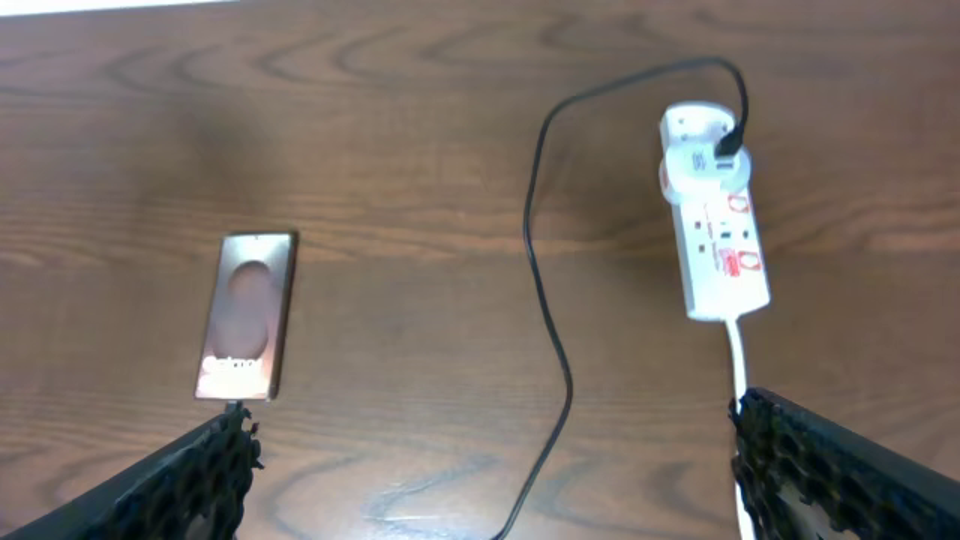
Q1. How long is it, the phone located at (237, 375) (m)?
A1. Around 0.161 metres

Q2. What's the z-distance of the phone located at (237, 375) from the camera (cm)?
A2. Around 44.4 centimetres

